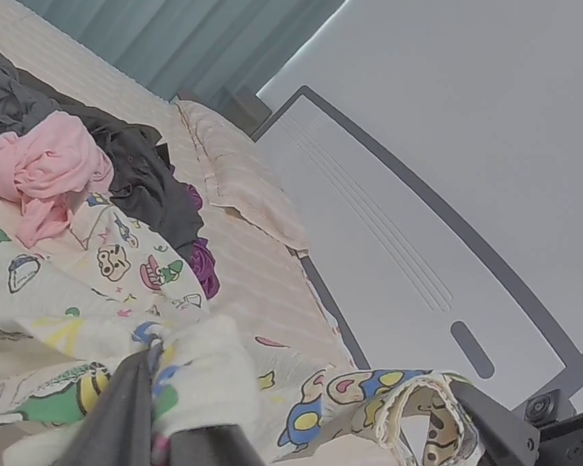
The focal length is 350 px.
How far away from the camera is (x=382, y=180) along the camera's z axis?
3.893 ft

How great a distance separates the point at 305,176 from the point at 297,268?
412 mm

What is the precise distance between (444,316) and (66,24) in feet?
5.788

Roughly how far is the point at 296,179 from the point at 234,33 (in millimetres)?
839

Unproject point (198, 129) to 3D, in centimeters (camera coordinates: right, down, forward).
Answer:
(-31.7, -36.7, 119.7)

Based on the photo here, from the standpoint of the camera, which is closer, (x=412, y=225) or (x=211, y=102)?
(x=412, y=225)

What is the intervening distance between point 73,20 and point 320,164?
124.2 cm

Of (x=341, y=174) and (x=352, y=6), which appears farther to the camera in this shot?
(x=352, y=6)

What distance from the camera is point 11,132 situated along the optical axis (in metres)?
0.344

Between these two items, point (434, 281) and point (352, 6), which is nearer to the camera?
point (434, 281)

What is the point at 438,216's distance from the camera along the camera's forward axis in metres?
1.038

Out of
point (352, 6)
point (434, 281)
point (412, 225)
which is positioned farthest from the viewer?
point (352, 6)

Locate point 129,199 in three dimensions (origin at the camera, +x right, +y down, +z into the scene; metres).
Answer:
(-0.277, -0.055, 0.569)

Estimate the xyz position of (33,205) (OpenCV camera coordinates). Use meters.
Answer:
(-0.298, -0.025, 0.339)

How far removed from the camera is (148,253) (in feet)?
1.517

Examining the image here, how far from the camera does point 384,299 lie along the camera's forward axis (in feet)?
3.404

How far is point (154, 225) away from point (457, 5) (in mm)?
1457

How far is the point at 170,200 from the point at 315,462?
49.4 cm

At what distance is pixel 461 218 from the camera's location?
1000 mm

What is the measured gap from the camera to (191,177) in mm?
923

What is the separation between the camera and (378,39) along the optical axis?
146.1cm

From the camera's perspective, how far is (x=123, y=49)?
4.476 ft

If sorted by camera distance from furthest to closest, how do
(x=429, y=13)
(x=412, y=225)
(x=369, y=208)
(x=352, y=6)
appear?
(x=352, y=6)
(x=429, y=13)
(x=369, y=208)
(x=412, y=225)
